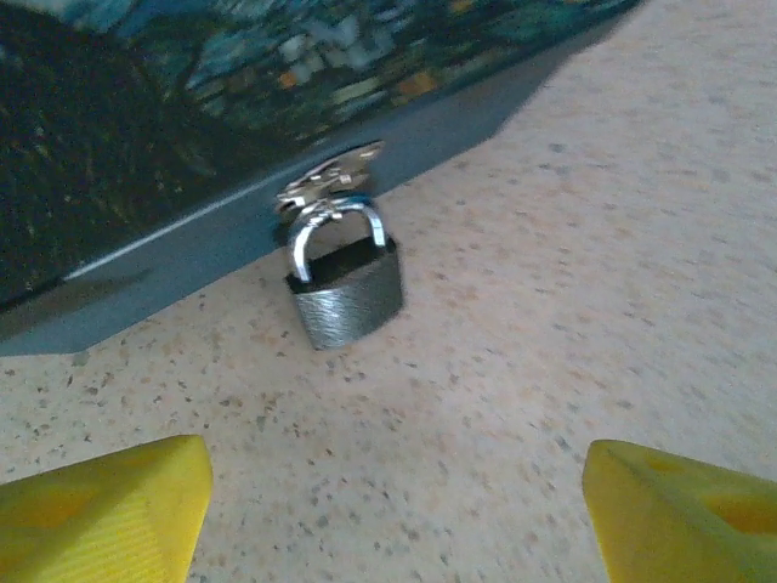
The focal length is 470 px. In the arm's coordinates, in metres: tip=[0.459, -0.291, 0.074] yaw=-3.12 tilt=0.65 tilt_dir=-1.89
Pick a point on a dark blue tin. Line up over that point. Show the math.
Dark blue tin: pixel (183, 159)
Going straight down, the gripper lands at: (351, 424)
Offset right in the picture ~ -0.039 m
Offset up in the picture ~ 0.052 m
Picture right, in the arm's axes = (cos(yaw), sin(yaw)) = (cos(-3.12), sin(-3.12)) = (-1.000, -0.022)
Picture up, in the arm's axes = (-sin(yaw), cos(yaw)) = (0.022, -1.000)
Move = offset right * picture right + offset up * picture up = -0.039 * (-1.000, -0.022) + 0.052 * (0.022, -1.000) = (0.040, -0.051) m
New position = tip + move = (0.459, -0.291) + (0.040, -0.051) = (0.499, -0.342) m
Length of the move = sqrt(0.040**2 + (-0.051)**2) = 0.065 m
Lined up to begin with (within 0.02 m)? 0.065 >= 0.02, so no
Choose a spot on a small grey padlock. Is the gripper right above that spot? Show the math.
Small grey padlock: pixel (346, 295)
Going straight down, the gripper lands at: (351, 424)
Offset right in the picture ~ -0.005 m
Offset up in the picture ~ 0.037 m
Picture right, in the arm's axes = (cos(yaw), sin(yaw)) = (cos(-3.12), sin(-3.12)) = (-1.000, -0.022)
Picture up, in the arm's axes = (-sin(yaw), cos(yaw)) = (0.022, -1.000)
Move = offset right * picture right + offset up * picture up = -0.005 * (-1.000, -0.022) + 0.037 * (0.022, -1.000) = (0.006, -0.037) m
New position = tip + move = (0.459, -0.291) + (0.006, -0.037) = (0.465, -0.328) m
Length of the move = sqrt(0.006**2 + (-0.037)**2) = 0.037 m
Lined up (within 0.02 m)? 0.037 >= 0.02, so no
